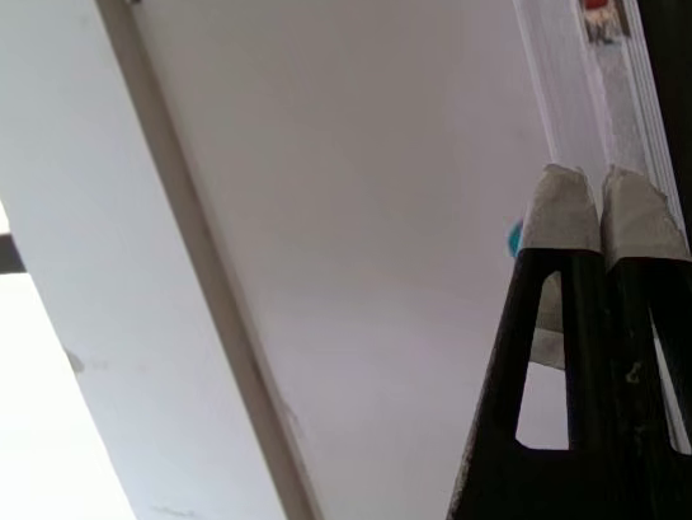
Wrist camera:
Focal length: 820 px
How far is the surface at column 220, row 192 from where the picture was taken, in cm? 104.6 cm.
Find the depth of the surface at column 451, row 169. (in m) 0.795 m.
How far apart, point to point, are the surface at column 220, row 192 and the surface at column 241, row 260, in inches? 3.4 in.
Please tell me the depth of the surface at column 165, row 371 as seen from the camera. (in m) 1.224 m.
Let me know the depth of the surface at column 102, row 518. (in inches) 71.5 in.
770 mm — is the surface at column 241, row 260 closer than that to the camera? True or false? False.
